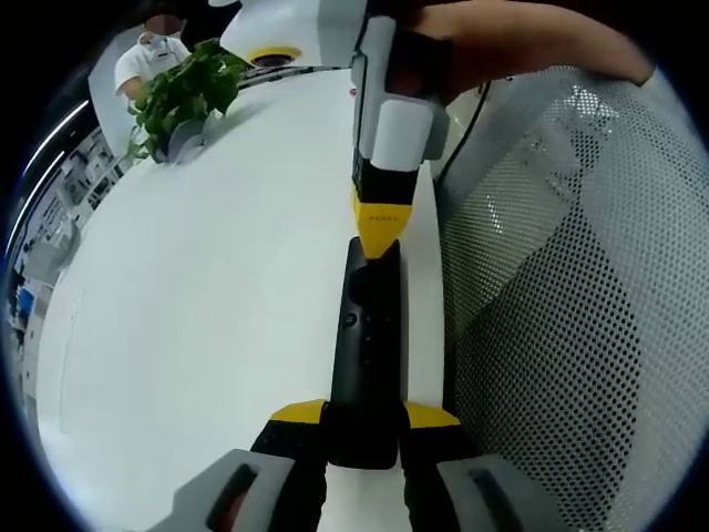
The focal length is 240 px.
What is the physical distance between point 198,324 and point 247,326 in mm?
50

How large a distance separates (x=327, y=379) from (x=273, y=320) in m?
0.06

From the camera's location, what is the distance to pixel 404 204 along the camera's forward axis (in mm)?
109

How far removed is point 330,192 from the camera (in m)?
0.23

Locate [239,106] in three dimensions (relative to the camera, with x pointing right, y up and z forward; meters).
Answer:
(-0.449, 0.628, 0.556)

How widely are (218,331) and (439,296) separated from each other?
0.17m

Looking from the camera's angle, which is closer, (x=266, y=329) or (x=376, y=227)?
(x=376, y=227)

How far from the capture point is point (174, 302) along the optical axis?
6.47 inches

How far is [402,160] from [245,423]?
0.564 ft

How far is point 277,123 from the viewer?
0.37 metres

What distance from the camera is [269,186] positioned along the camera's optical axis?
241 millimetres

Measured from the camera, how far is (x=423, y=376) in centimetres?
13.3

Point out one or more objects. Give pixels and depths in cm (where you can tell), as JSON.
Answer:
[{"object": "white tabletop", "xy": [211, 299], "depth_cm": 16.5}, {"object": "potted plant", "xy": [183, 94]}, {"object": "black remote control", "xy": [366, 355], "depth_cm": 12.6}]

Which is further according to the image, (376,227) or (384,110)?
(376,227)

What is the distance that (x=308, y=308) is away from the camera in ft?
0.53

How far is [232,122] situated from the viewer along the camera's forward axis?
44.1cm

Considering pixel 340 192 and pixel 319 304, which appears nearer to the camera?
pixel 319 304

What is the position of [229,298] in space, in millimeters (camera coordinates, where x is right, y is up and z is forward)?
(-110, -11, 165)
